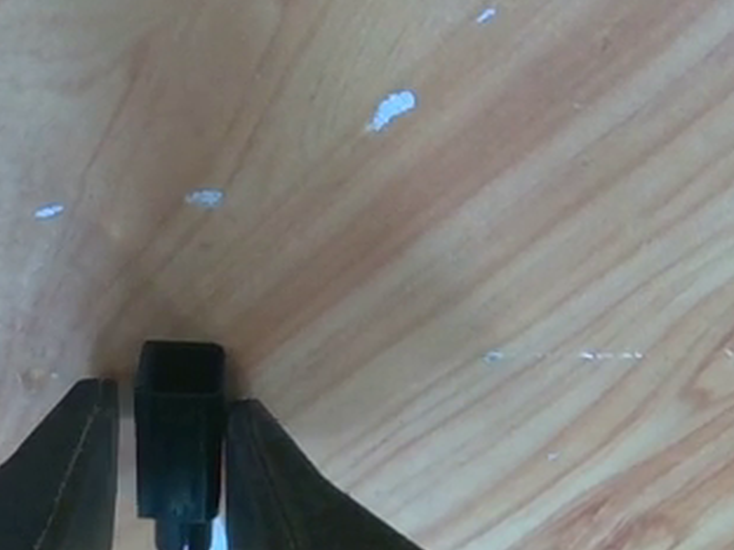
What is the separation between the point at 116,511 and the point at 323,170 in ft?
0.219

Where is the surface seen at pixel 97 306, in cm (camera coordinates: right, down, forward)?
(-3.8, 0.4, 13.9)

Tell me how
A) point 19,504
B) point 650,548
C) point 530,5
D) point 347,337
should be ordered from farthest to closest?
point 650,548, point 347,337, point 530,5, point 19,504

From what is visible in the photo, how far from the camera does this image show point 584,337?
0.149m

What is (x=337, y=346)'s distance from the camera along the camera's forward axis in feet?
0.479

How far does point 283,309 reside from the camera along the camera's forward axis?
142mm

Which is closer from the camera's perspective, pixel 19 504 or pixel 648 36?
pixel 19 504

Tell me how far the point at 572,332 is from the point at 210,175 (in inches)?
2.17

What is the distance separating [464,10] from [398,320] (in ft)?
0.142

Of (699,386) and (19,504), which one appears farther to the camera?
(699,386)

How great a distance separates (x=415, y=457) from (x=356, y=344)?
2.3 cm

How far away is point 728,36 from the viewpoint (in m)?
0.129

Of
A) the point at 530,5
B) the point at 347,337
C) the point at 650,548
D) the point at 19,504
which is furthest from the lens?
the point at 650,548

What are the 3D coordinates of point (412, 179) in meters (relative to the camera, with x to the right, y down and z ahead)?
(0.005, -0.012, 0.134)

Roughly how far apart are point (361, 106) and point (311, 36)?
11mm

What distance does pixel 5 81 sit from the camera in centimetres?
12.2

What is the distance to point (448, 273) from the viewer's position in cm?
14.2

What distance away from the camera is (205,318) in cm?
14.2

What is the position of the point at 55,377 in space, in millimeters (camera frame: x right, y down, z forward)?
(-46, 15, 144)

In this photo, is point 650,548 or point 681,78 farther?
point 650,548

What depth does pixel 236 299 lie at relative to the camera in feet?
0.461

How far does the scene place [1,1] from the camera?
0.384 ft

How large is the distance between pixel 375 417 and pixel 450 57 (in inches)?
2.15
